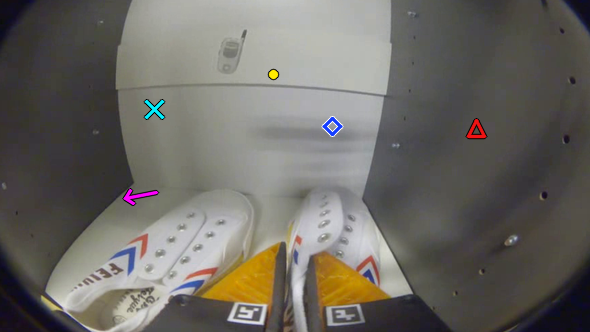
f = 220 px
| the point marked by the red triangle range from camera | 9.2 centimetres. |
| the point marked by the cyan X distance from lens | 22.6 centimetres. |
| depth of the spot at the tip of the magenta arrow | 24.2 centimetres. |
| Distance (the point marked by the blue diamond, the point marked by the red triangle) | 16.8 centimetres. |
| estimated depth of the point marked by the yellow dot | 21.6 centimetres. |
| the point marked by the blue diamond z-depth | 24.6 centimetres. |
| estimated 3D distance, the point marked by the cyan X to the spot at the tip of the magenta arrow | 14.8 centimetres. |
